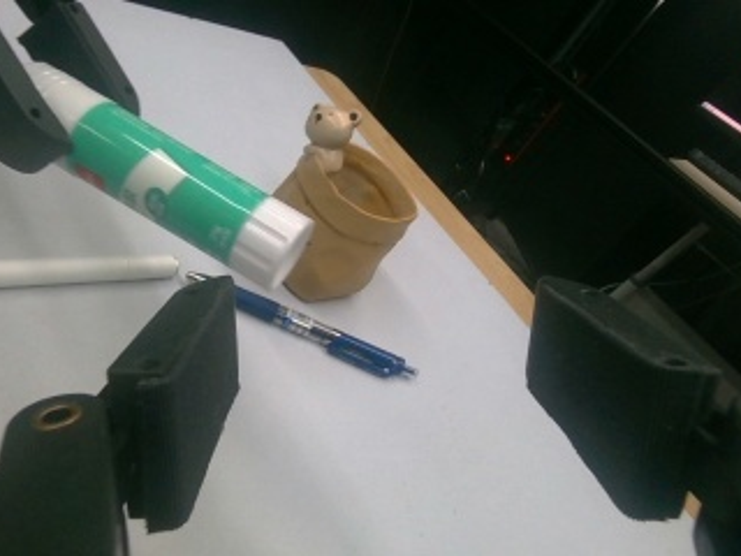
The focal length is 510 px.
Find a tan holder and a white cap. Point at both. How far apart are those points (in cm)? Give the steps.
Tan holder: at (364, 232), depth ~ 28.0 cm
White cap: at (276, 232), depth ~ 13.8 cm
Offset across the image ~ 3.6 cm
Depth offset = 28.0 - 13.8 = 14.2 cm
Straight-line distance = sqrt(offset across the image**2 + depth offset**2) = sqrt(3.6**2 + 14.2**2) = 14.6 cm
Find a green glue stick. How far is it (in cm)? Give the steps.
Position in the image: (241, 225)
Opposite edges: (56, 115), (296, 259)
Size in pixels = sqrt((296 - 56)**2 + (259 - 115)**2) = 280 px
Actual size ~ 8.0 cm
Distance from the camera = focal length * actual size / size in pixels = 510 * 8.0 / 280 = 14.6 cm
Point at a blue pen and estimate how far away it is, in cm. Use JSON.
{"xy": [348, 348], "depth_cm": 29.7}
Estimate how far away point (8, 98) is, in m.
0.130
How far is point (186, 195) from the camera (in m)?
0.139
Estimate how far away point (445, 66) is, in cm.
146.6
